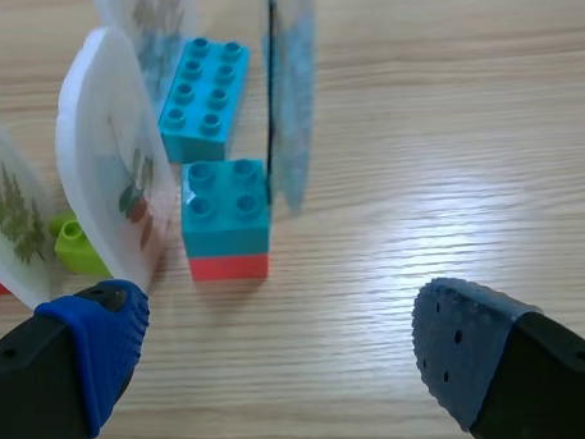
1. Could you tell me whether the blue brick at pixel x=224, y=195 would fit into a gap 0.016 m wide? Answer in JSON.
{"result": false}
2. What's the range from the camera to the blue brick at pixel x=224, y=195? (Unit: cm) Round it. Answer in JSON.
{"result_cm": 17}
